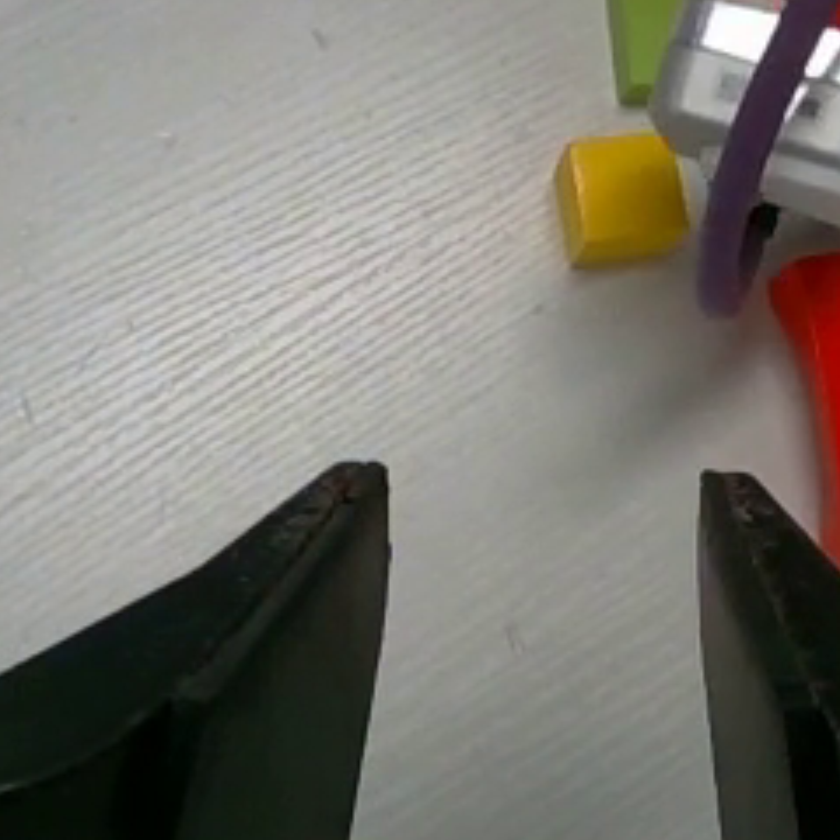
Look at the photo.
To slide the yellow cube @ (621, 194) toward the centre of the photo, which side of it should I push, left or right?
right

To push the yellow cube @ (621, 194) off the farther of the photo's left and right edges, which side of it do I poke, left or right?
right

